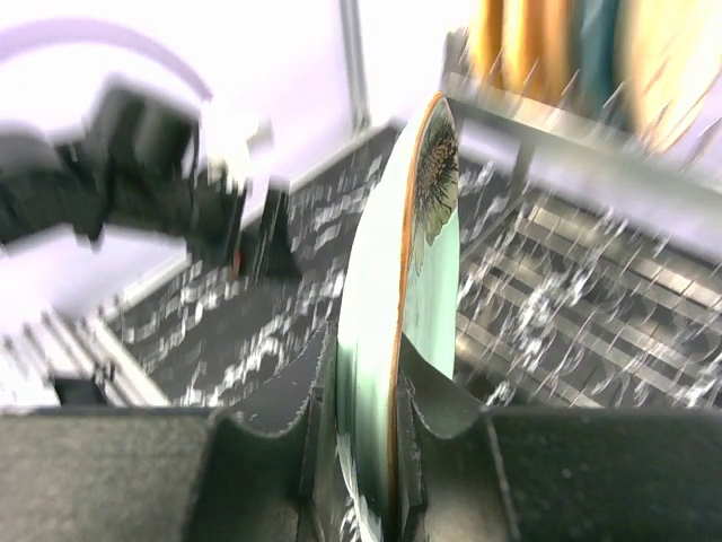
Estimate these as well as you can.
Ranking the spot at pixel (505, 160) and the spot at pixel (610, 388) by distance from the camera, which comes out farther?
A) the spot at pixel (610, 388)
B) the spot at pixel (505, 160)
B) the spot at pixel (505, 160)
I need to know if the spot at pixel (489, 101) is closer than 27 cm to the camera.
A) No
B) Yes
A) No
Depth of the spot at pixel (549, 189) from the viewer?
A) 80.9 cm
B) 136.3 cm
A) 80.9 cm
I want the one farther from the camera, the spot at pixel (684, 501) or the spot at pixel (315, 177).
A) the spot at pixel (315, 177)
B) the spot at pixel (684, 501)
A) the spot at pixel (315, 177)
If I'm looking through this camera, how far away is the spot at pixel (200, 507)?
A) 3.0 cm
B) 4.9 cm
C) 1.9 cm
D) 8.0 cm
A) 3.0 cm
how far is the spot at pixel (505, 160) from the spot at pixel (549, 189) in real life
A) 15.1 cm
B) 9.9 cm
B) 9.9 cm
